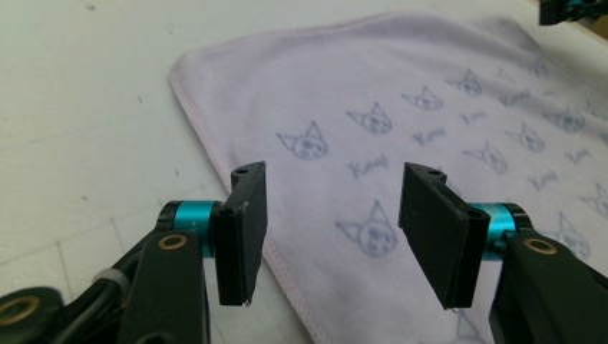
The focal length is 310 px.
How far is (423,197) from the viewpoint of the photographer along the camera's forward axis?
0.088 m

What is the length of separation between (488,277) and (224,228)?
13.9 centimetres

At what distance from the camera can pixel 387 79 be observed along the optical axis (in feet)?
0.785

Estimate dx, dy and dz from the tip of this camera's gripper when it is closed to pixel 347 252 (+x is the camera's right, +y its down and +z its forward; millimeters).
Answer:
(11, 30, 32)

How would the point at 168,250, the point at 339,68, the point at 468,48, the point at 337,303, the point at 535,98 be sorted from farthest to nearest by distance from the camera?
the point at 468,48, the point at 535,98, the point at 339,68, the point at 337,303, the point at 168,250

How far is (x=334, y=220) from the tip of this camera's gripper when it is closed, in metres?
0.045

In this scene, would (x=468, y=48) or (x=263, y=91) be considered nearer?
(x=263, y=91)

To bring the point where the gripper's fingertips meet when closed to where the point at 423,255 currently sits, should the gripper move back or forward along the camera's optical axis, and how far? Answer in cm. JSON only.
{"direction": "back", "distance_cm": 2.6}

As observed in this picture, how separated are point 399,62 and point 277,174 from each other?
16.2 centimetres

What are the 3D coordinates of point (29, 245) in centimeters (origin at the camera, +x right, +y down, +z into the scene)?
(-10.6, 2.8, 11.9)

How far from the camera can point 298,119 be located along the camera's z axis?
0.192 meters

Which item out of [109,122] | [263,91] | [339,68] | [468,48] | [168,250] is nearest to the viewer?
[168,250]

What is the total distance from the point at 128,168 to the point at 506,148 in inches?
9.49

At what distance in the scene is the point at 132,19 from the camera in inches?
8.61

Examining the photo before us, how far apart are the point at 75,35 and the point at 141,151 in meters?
0.108

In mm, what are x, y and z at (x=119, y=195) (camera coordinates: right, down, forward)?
(-83, 11, 139)

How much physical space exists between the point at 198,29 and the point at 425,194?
8.29 inches

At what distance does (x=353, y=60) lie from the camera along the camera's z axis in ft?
0.806

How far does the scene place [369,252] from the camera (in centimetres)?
14.8

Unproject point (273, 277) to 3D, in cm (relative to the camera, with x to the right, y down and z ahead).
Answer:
(-1.3, 4.5, 13.2)

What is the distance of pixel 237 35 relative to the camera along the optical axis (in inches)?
9.20

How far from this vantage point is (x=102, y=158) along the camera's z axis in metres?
0.148

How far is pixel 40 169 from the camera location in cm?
13.8

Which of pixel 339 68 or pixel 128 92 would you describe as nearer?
pixel 128 92

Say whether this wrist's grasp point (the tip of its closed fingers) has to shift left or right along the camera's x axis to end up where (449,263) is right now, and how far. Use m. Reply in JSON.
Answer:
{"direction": "right", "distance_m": 0.026}

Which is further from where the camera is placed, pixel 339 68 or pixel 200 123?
pixel 339 68

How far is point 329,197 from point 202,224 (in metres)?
0.095
